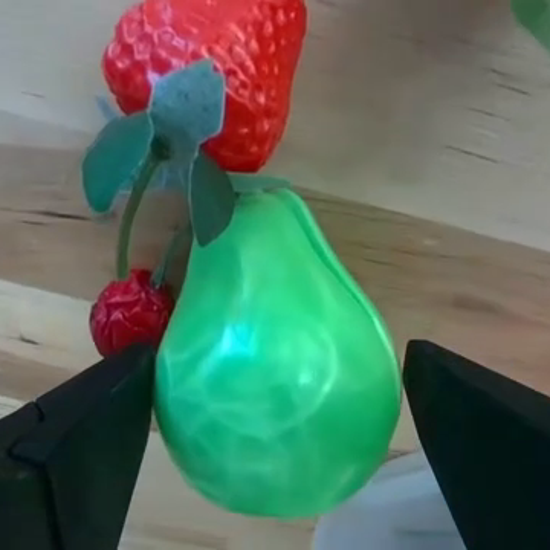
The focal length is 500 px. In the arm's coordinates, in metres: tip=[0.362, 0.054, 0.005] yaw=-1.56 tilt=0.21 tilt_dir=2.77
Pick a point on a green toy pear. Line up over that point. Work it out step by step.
Green toy pear: pixel (272, 306)
Where the gripper would land: (291, 365)
Offset right in the picture ~ -0.005 m
Offset up in the picture ~ 0.024 m
Picture right, in the arm's axes = (cos(yaw), sin(yaw)) = (cos(-1.56), sin(-1.56)) = (0.011, -1.000)
Picture up, in the arm's axes = (-sin(yaw), cos(yaw)) = (1.000, 0.011)
Move = offset right * picture right + offset up * picture up = -0.005 * (0.011, -1.000) + 0.024 * (1.000, 0.011) = (0.024, 0.005) m
New position = tip + move = (0.362, 0.054) + (0.024, 0.005) = (0.386, 0.059) m
Length of the move = sqrt(0.024**2 + 0.005**2) = 0.025 m
Lined up before moving (within 0.02 m)? 0.025 >= 0.02, so no
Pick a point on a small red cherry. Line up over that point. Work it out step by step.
Small red cherry: pixel (127, 313)
Where the gripper would land: (291, 365)
Offset right in the picture ~ -0.037 m
Offset up in the picture ~ 0.010 m
Picture right, in the arm's axes = (cos(yaw), sin(yaw)) = (cos(-1.56), sin(-1.56)) = (0.011, -1.000)
Picture up, in the arm's axes = (-sin(yaw), cos(yaw)) = (1.000, 0.011)
Move = offset right * picture right + offset up * picture up = -0.037 * (0.011, -1.000) + 0.010 * (1.000, 0.011) = (0.010, 0.037) m
New position = tip + move = (0.362, 0.054) + (0.010, 0.037) = (0.372, 0.091) m
Length of the move = sqrt(0.010**2 + 0.037**2) = 0.038 m
Lined up before moving (within 0.02 m)? 0.038 >= 0.02, so no
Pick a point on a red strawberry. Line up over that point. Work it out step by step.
Red strawberry: pixel (249, 84)
Where the gripper would land: (291, 365)
Offset right in the picture ~ -0.009 m
Offset up in the picture ~ 0.060 m
Picture right, in the arm's axes = (cos(yaw), sin(yaw)) = (cos(-1.56), sin(-1.56)) = (0.011, -1.000)
Picture up, in the arm's axes = (-sin(yaw), cos(yaw)) = (1.000, 0.011)
Move = offset right * picture right + offset up * picture up = -0.009 * (0.011, -1.000) + 0.060 * (1.000, 0.011) = (0.060, 0.010) m
New position = tip + move = (0.362, 0.054) + (0.060, 0.010) = (0.422, 0.064) m
Length of the move = sqrt(0.060**2 + 0.010**2) = 0.061 m
Lined up before moving (within 0.02 m)? 0.061 >= 0.02, so no
